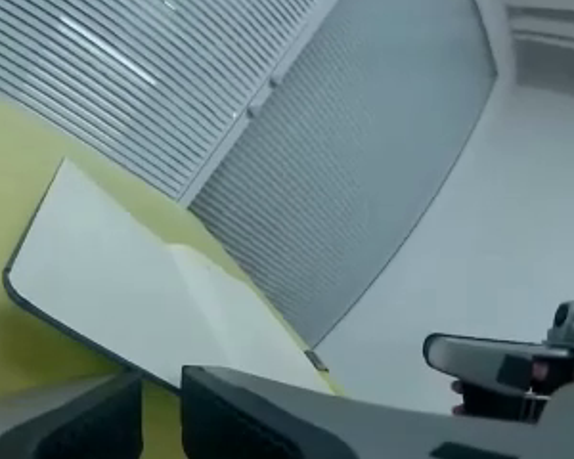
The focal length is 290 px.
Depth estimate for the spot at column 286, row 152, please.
876mm.
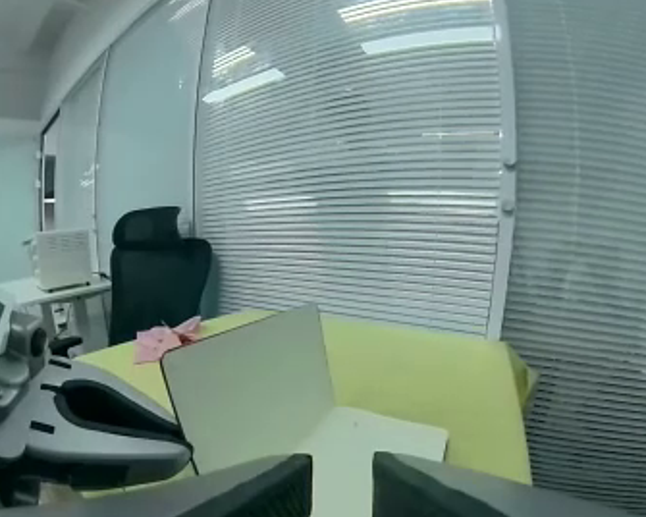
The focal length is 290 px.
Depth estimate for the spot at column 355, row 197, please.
782mm.
